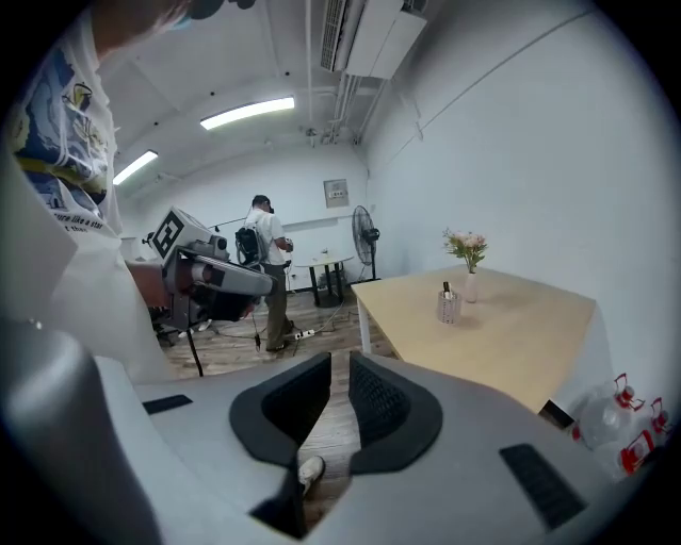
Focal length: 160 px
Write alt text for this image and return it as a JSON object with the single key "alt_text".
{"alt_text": "Fisheye view from a gripper in a white room, with a flower vase on a wooden table, a person holding a device at left, and another person wearing a backpack near a standing fan."}
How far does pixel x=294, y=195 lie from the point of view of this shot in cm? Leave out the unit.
302
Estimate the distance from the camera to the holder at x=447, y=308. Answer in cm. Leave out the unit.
48
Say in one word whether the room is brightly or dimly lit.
Brightly
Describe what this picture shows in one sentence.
A fisheye view over dark gripper jaws shows a white-walled room with a light wooden table holding a vase of flowers and a pen cup, a person in a patterned white shirt holding a device close by on the left, and another person with a backpack standing near a fan in the background.
